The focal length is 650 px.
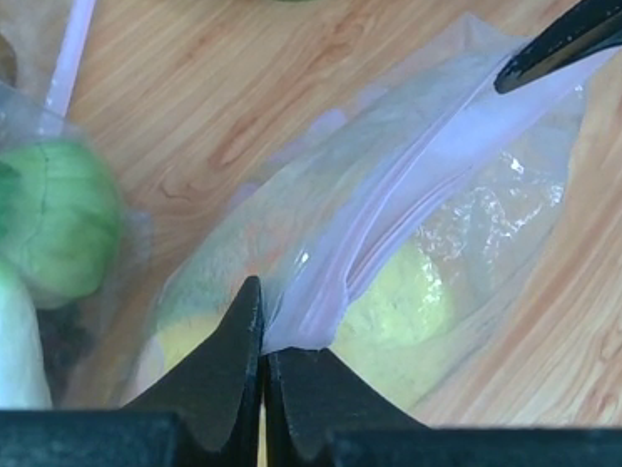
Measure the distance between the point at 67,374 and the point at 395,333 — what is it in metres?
0.239

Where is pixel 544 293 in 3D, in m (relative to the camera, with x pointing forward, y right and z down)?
(0.457, 0.159, 0.041)

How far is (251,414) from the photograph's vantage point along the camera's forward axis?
0.263ft

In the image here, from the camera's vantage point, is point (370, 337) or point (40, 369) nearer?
point (370, 337)

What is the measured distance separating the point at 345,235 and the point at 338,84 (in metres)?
0.397

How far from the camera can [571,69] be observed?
167 mm

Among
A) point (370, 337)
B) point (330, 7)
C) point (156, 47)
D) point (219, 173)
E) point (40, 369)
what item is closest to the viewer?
point (370, 337)

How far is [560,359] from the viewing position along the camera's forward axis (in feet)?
1.448

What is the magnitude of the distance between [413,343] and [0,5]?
416mm

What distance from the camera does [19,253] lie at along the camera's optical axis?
32.8 cm

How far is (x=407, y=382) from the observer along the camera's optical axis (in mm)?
209

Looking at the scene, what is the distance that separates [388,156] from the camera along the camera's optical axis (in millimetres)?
134

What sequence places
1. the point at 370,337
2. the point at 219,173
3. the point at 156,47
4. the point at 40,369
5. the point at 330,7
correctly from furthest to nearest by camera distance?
the point at 330,7 > the point at 156,47 > the point at 219,173 > the point at 40,369 > the point at 370,337

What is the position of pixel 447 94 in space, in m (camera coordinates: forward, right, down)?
(0.154, 0.032, -0.033)

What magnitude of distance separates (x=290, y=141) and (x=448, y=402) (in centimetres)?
20.9

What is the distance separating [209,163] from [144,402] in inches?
15.35

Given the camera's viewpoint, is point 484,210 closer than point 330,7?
Yes

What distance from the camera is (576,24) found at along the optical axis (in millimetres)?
144

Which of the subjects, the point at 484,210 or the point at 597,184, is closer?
the point at 484,210

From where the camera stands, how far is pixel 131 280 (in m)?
0.421

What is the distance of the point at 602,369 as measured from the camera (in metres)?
0.442

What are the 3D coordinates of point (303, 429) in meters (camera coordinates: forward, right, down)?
(0.074, -0.001, 0.022)

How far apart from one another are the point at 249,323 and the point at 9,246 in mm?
252
